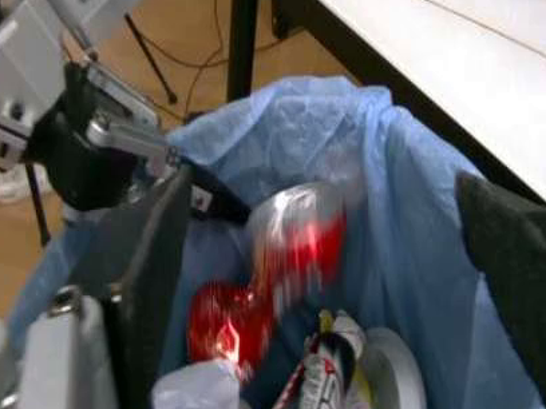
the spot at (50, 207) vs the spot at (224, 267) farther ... spot at (50, 207)
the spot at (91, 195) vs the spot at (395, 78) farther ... spot at (395, 78)
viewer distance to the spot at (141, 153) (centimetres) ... 22.1
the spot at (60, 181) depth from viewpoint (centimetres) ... 20.7
